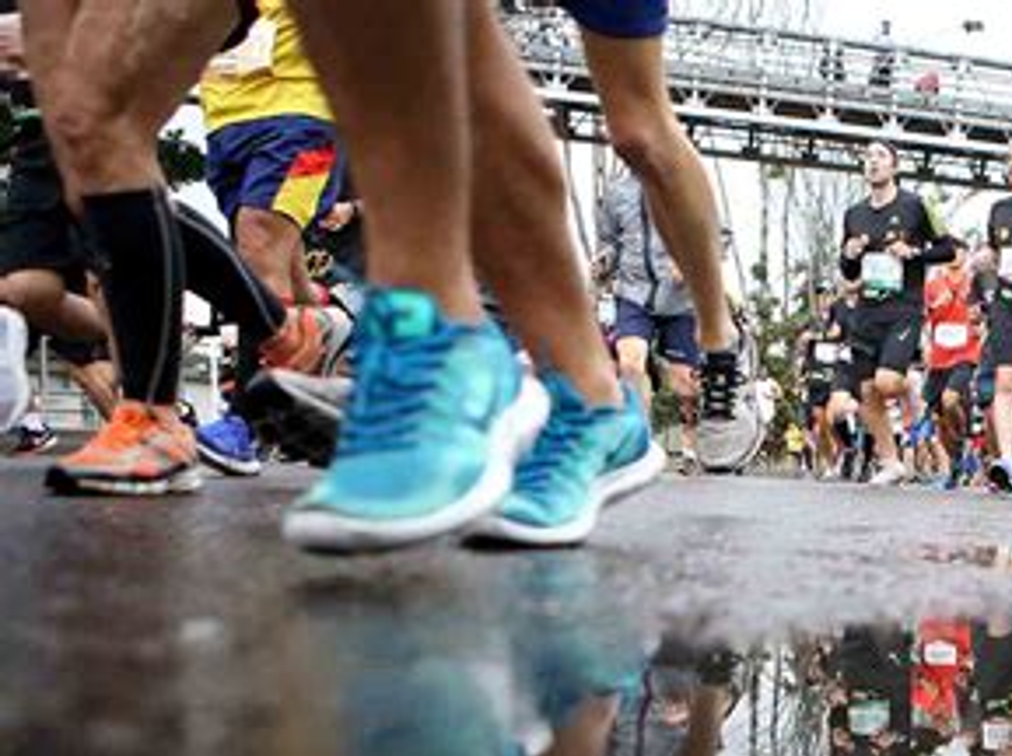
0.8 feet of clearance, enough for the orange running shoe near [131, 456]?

Yep.

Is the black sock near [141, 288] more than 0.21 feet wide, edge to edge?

Yep.

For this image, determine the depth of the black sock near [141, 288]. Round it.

10 feet.

